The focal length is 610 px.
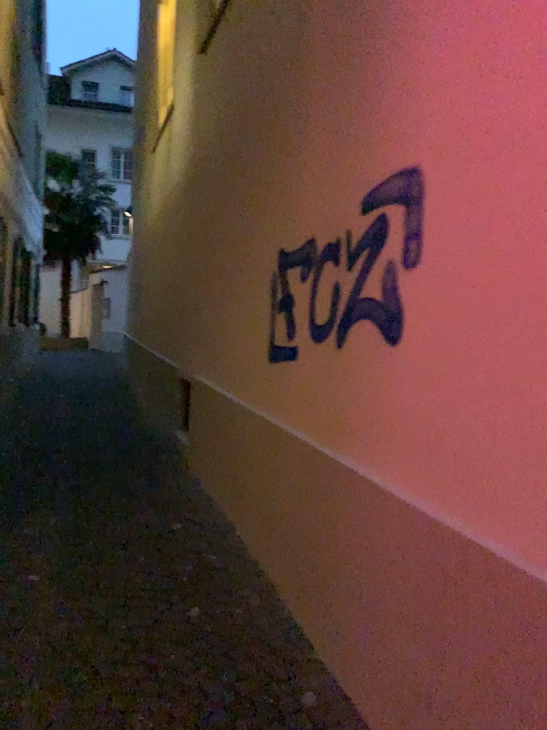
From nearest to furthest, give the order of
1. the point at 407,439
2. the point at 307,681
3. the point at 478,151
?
the point at 478,151 < the point at 407,439 < the point at 307,681

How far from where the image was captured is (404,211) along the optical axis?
1.92 meters

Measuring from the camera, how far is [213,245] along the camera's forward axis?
453cm

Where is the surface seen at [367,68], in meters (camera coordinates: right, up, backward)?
(0.35, 1.05, -2.21)

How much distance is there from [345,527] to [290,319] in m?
1.09

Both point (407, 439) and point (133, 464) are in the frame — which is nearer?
point (407, 439)

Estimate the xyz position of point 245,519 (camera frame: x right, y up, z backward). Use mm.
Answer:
(-155, -914, -3422)

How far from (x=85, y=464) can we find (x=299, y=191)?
303cm

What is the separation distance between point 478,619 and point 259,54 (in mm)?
3249

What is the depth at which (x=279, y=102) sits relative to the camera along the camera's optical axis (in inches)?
125

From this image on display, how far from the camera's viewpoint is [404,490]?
6.12 ft

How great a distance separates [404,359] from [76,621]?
1.79m

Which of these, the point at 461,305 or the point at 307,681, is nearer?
the point at 461,305

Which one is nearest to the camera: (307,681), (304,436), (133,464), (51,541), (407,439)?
(407,439)

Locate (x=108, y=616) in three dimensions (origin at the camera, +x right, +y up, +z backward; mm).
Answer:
(-709, -1117, -2617)

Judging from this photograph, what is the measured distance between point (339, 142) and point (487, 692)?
1.95m

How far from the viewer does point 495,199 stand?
1.49 meters

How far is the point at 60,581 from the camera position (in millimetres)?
2926

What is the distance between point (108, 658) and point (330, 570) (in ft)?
3.00

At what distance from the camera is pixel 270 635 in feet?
8.09

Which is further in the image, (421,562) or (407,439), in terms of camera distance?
(407,439)

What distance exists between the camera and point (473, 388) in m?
1.56

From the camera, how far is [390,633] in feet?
6.04
